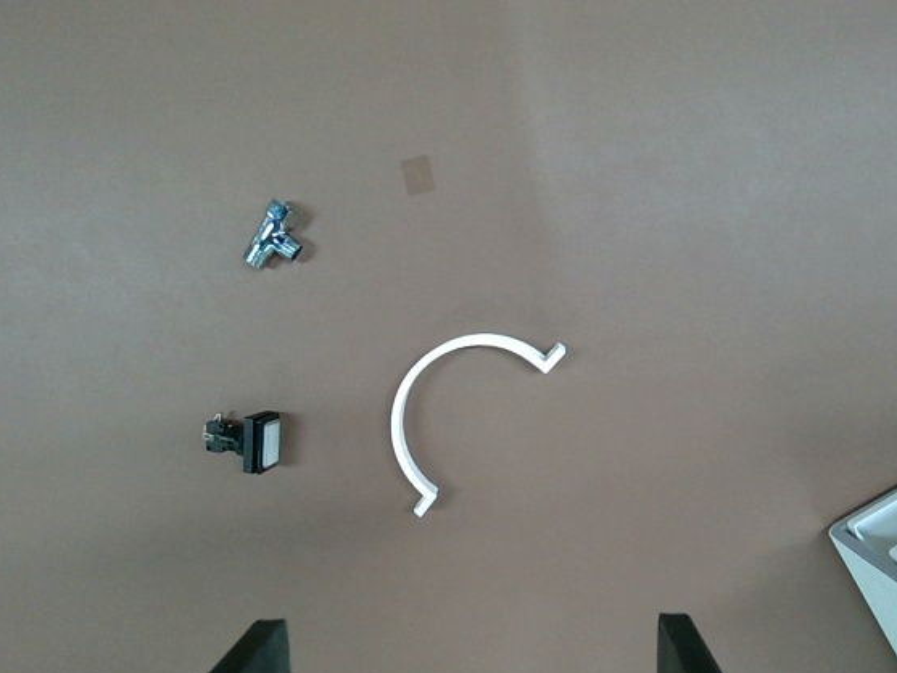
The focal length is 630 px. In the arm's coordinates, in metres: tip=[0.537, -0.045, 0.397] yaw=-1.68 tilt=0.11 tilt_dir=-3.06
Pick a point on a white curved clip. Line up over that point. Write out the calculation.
White curved clip: pixel (540, 361)
Where the gripper would land: (495, 377)
Error right in the image ≈ 0.039 m
Error up in the image ≈ 0.016 m
Image right, in the arm's axes = (cos(yaw), sin(yaw)) = (cos(-1.68), sin(-1.68)) = (-0.109, -0.994)
Image up, in the arm's axes = (-sin(yaw), cos(yaw)) = (0.994, -0.109)
Move = error right × image right + error up × image up = 0.039 × (-0.109, -0.994) + 0.016 × (0.994, -0.109) = (0.012, -0.041) m
Goal = tip + move = (0.537, -0.045) + (0.012, -0.041) = (0.549, -0.086) m
Distance to move = √(0.012² + (-0.041)²) = 0.043 m
Lined up already (within 0.02 m)? 0.043 ≥ 0.02, so no
